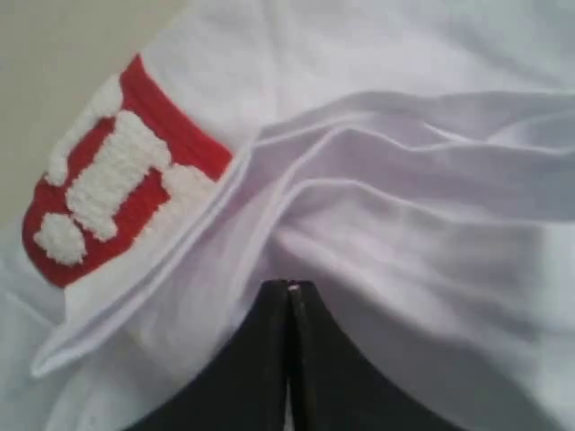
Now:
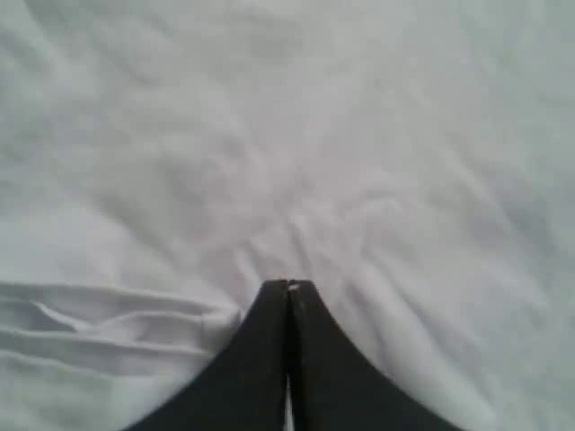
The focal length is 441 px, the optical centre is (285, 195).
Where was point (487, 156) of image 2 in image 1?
out of view
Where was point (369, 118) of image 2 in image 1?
out of view
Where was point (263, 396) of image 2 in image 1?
on the gripper
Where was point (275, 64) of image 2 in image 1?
out of view
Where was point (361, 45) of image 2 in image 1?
out of view
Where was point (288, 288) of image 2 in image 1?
on the gripper
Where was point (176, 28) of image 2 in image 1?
out of view
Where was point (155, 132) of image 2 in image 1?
out of view
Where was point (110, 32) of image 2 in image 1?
out of view
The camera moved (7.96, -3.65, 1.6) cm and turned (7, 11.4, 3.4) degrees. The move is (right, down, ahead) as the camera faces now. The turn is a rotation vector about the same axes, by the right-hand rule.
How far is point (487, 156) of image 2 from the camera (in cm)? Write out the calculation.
In image 1: out of view, so can't triangulate
Depth ~ 14.7 cm
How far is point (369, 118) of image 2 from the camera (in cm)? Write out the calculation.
In image 1: out of view, so can't triangulate
Depth ~ 15.3 cm
